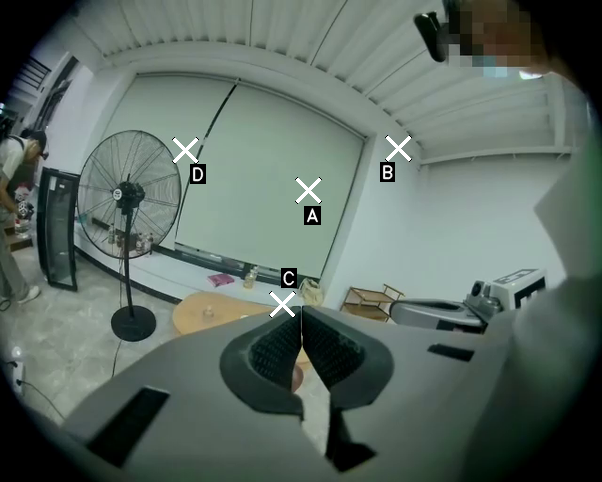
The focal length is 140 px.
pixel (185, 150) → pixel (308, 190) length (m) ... 1.4
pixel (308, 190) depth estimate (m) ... 1.6
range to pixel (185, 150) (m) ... 1.1
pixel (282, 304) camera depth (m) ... 1.4
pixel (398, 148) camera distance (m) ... 1.6
